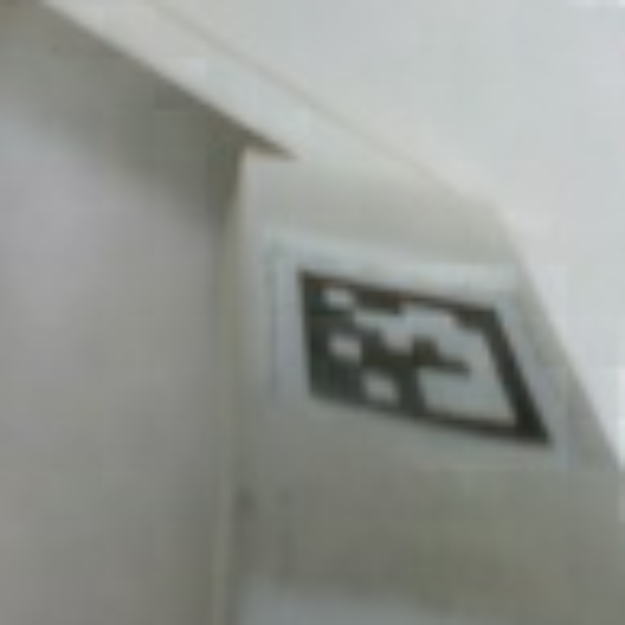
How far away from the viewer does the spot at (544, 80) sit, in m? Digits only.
0.121

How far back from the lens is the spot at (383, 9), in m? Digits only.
0.118

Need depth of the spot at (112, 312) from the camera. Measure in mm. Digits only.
150

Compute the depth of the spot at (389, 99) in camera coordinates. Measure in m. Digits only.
0.120

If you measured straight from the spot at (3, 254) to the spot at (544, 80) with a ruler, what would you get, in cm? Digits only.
7.8

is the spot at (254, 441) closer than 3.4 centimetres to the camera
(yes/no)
no

